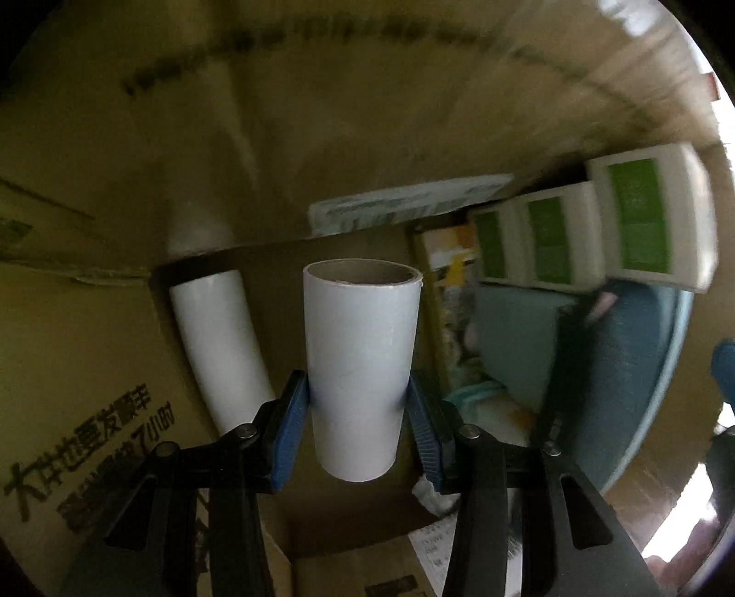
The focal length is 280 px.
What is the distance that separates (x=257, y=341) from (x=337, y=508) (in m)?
0.157

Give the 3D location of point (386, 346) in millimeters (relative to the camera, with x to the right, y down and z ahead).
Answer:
(7, 12, 90)

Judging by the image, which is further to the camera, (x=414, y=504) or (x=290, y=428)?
(x=414, y=504)

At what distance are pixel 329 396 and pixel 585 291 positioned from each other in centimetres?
12.4

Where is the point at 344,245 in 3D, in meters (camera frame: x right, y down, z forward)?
(-0.012, -0.040, 0.174)

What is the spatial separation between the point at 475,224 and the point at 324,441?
0.158 meters

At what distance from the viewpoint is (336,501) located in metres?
0.193

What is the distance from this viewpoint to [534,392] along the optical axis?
0.464 ft

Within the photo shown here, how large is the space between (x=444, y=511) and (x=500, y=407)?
9.6cm

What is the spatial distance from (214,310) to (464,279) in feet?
0.521

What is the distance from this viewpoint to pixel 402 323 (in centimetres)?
9.1

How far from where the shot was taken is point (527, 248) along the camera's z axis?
0.135 meters

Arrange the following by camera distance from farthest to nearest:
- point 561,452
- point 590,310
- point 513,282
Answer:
point 513,282
point 590,310
point 561,452

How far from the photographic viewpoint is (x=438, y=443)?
7.0 cm

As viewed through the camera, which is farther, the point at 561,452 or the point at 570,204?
the point at 570,204

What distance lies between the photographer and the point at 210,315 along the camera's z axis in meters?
0.141

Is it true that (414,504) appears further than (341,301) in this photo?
Yes

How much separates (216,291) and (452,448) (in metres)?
0.137

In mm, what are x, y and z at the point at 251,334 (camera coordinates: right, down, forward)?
(-68, 15, 161)

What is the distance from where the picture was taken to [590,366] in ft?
0.274

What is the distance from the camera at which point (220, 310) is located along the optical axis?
0.144 m

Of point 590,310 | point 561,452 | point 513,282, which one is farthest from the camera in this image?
point 513,282

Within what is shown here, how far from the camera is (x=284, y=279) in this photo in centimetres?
17.0
